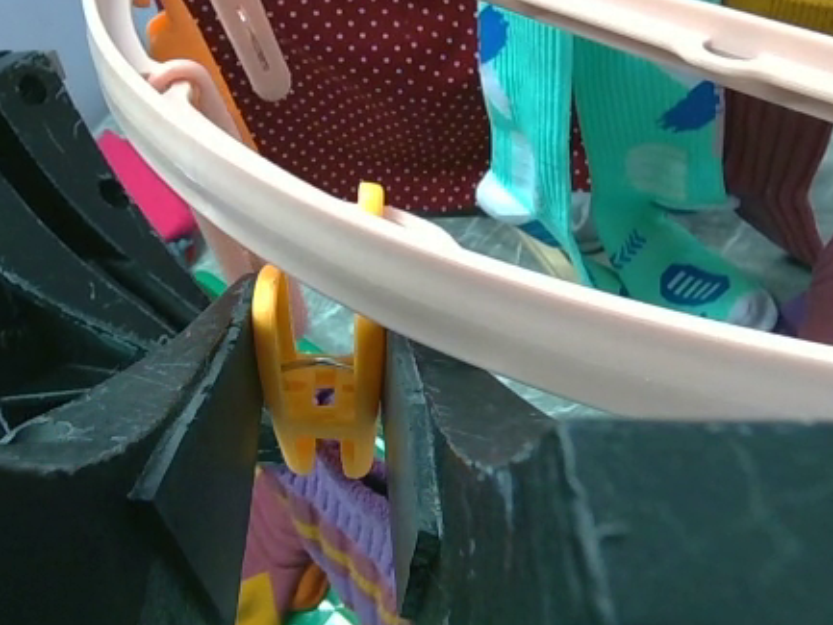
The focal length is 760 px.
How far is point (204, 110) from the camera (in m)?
0.15
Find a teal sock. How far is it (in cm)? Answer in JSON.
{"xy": [631, 102], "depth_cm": 43.8}
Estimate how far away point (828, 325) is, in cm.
47.5
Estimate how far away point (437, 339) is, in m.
0.11
